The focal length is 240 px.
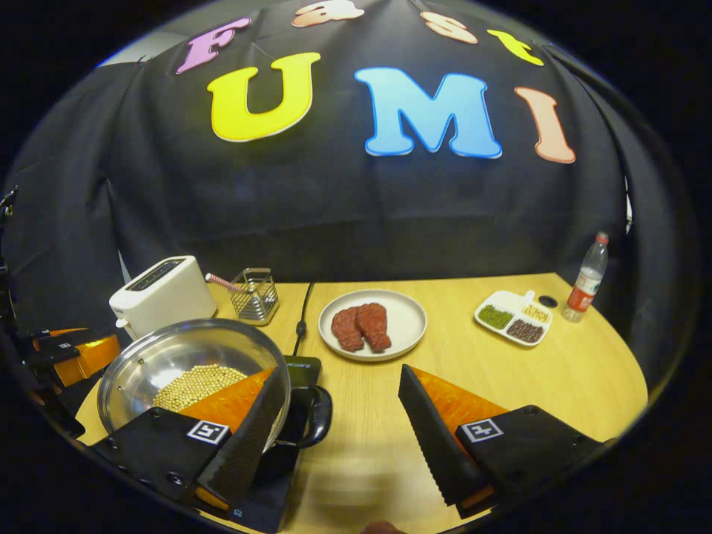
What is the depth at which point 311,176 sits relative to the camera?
550mm

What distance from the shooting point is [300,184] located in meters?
0.560

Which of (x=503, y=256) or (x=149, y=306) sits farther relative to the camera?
(x=503, y=256)

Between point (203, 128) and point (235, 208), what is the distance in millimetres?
315

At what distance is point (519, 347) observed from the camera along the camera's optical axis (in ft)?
1.132

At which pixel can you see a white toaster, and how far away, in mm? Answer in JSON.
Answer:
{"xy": [162, 293], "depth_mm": 300}

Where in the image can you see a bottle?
(586, 279)

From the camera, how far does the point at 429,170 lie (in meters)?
0.523

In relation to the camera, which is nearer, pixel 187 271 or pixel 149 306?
pixel 149 306

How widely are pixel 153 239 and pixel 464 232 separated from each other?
937 mm

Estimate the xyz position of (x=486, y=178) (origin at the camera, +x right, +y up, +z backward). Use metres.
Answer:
(0.339, 0.259, -0.511)

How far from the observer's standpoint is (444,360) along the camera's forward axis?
14.15 inches

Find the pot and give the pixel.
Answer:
(176, 356)

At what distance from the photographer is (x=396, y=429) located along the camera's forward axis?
24.5 cm

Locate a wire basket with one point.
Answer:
(255,294)

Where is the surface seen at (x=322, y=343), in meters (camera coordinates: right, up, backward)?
(-0.060, -0.163, -0.421)

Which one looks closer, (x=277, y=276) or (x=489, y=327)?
(x=489, y=327)

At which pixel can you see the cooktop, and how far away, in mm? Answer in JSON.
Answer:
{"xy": [302, 366], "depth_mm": 288}

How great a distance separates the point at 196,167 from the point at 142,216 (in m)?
0.259

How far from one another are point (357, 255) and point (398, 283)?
0.138m

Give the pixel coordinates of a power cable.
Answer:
(301, 328)

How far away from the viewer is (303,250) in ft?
2.107

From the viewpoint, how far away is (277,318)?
48.7cm
